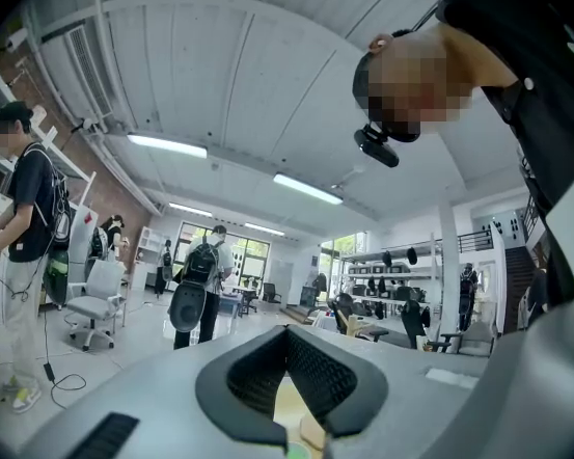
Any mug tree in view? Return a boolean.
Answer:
False
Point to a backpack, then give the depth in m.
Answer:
(202, 280), 1.35 m
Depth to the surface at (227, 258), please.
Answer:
~1.62 m
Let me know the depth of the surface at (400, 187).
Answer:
~2.37 m
